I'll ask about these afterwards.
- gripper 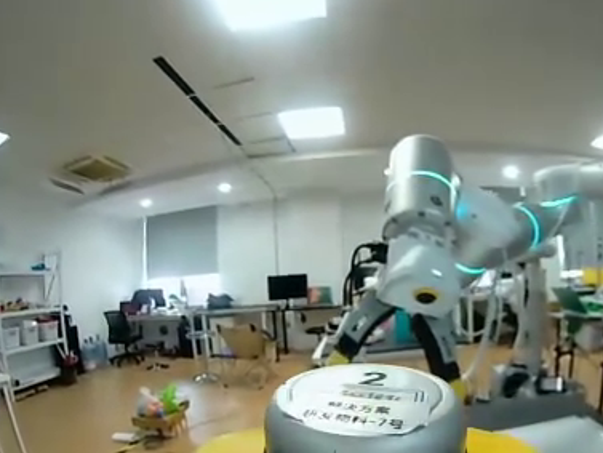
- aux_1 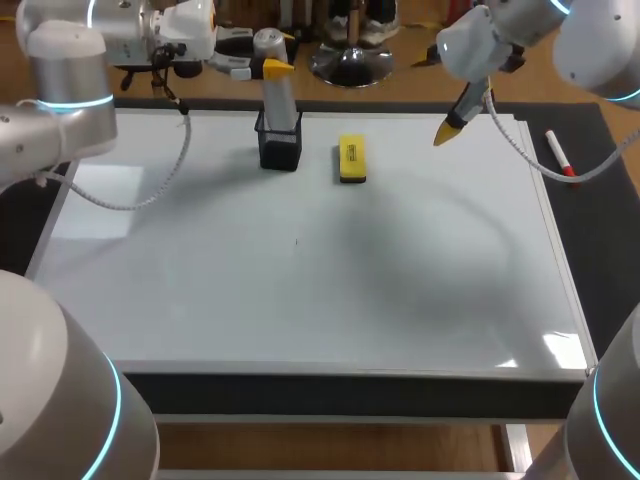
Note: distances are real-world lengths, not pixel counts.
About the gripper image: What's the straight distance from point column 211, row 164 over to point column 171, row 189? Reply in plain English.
As the crow flies, point column 211, row 164 to point column 171, row 189 is 0.86 metres.

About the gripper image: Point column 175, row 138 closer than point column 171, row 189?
yes

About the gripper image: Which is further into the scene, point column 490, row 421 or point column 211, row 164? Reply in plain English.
As for point column 490, row 421 and point column 211, row 164, the farther away is point column 211, row 164.

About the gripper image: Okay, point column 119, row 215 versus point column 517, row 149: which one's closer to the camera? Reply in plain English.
Looking at point column 119, row 215 and point column 517, row 149, what sits nearer the lens is point column 517, row 149.

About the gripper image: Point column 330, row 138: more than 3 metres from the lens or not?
yes

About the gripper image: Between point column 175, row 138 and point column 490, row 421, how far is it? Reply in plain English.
The distance from point column 490, row 421 to point column 175, row 138 is 3.56 metres.

